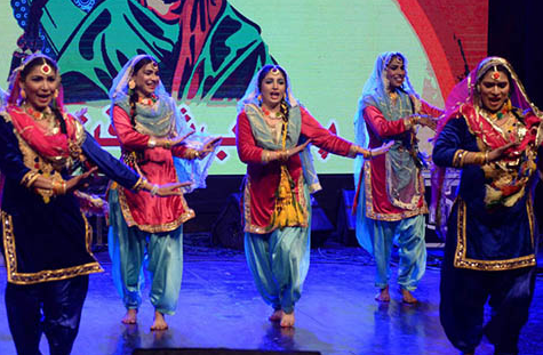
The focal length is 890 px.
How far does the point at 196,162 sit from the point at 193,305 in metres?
0.97

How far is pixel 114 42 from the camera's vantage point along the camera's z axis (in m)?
7.88

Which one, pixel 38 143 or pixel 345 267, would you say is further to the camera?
pixel 345 267

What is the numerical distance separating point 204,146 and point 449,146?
1.60m

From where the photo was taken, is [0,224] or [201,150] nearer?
[0,224]

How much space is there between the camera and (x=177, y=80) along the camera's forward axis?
26.2 ft

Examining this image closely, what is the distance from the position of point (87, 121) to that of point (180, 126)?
2.59m

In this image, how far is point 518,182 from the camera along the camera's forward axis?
409 centimetres

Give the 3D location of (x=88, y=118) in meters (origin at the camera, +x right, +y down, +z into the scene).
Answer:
(-1.62, -0.52, 7.85)

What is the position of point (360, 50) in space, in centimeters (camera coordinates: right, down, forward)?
(81, -115, 811)

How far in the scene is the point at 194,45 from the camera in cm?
801

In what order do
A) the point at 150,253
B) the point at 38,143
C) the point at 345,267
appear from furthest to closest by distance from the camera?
the point at 345,267 → the point at 150,253 → the point at 38,143

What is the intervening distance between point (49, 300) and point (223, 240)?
436 centimetres

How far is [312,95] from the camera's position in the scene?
26.6ft

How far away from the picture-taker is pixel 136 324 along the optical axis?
5355mm

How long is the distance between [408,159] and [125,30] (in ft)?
10.1

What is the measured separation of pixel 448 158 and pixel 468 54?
4511 mm

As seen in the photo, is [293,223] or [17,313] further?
[293,223]

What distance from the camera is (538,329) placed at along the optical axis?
5.31 metres

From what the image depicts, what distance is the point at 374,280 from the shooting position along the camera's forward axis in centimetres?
677

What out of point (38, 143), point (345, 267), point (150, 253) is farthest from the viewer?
point (345, 267)

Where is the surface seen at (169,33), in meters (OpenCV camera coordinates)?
(-0.92, -1.29, 7.97)

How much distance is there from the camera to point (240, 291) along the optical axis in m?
6.41
